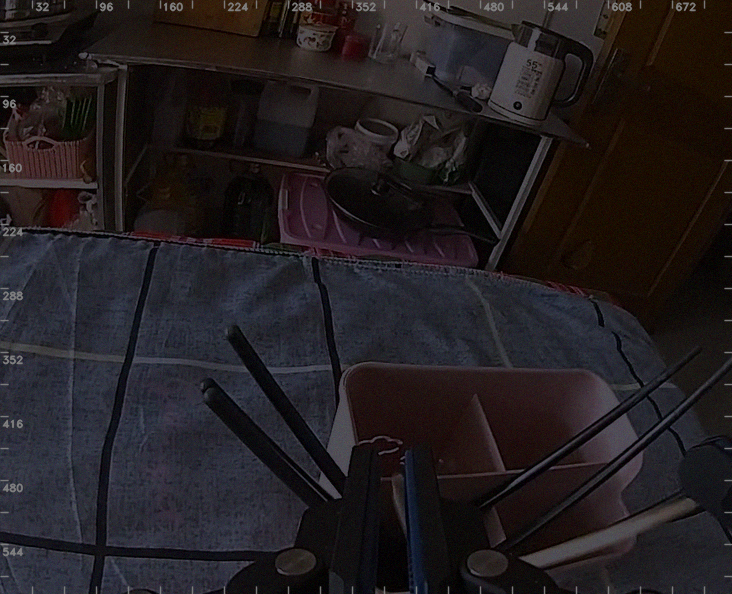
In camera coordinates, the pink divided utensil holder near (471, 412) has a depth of 25.1 cm.
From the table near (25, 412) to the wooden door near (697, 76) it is 166.5 cm.
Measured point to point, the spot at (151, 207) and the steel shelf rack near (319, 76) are 60.7 cm apart.
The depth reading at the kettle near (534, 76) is 107.8 cm.
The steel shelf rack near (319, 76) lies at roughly 106.3 cm from the camera.
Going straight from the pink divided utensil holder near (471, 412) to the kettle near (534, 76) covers 106.0 cm.
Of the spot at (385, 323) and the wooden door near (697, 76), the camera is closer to the spot at (385, 323).
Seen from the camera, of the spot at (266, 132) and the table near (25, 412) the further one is the spot at (266, 132).
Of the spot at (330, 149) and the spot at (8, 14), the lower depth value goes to the spot at (8, 14).
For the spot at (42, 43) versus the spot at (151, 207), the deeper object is the spot at (151, 207).
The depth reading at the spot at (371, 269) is 52.8 cm.
